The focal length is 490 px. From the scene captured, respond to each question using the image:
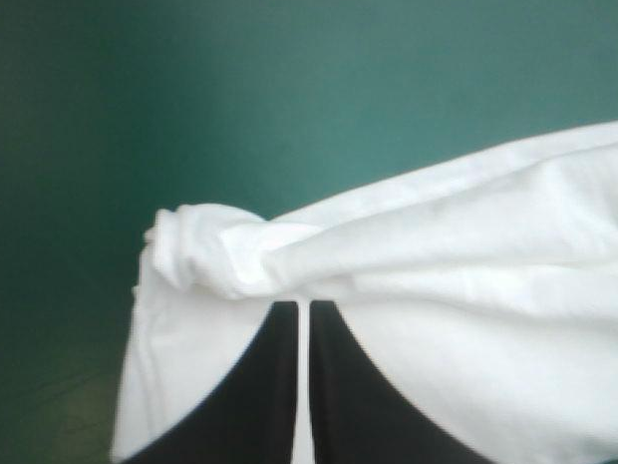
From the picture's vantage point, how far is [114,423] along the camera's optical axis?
0.759 feet

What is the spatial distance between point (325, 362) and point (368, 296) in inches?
5.69

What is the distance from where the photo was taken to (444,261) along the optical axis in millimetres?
227

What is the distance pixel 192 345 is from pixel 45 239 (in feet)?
0.28

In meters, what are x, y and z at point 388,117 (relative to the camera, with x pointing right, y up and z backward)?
(0.038, 0.055, -0.235)

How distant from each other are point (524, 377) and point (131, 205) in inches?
7.77

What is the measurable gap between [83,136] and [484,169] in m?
0.19

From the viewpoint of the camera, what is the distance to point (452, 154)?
9.29 inches

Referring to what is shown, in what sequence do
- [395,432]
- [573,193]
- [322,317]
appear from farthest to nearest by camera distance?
[573,193] → [322,317] → [395,432]

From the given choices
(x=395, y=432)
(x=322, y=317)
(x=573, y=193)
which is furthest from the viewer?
(x=573, y=193)

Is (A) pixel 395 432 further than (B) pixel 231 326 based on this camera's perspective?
No

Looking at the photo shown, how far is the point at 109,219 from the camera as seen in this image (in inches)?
9.13

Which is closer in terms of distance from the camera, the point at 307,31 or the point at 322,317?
the point at 322,317

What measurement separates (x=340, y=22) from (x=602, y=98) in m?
0.13

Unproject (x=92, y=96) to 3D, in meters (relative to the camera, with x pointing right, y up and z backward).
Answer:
(-0.104, 0.065, -0.233)

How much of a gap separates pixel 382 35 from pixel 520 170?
9.2 centimetres

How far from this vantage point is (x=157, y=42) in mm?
234

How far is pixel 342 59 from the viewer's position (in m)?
0.24

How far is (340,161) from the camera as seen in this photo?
23.4cm

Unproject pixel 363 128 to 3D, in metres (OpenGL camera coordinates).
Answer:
(0.026, 0.050, -0.234)

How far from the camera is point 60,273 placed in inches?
9.10

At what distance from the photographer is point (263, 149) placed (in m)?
0.23
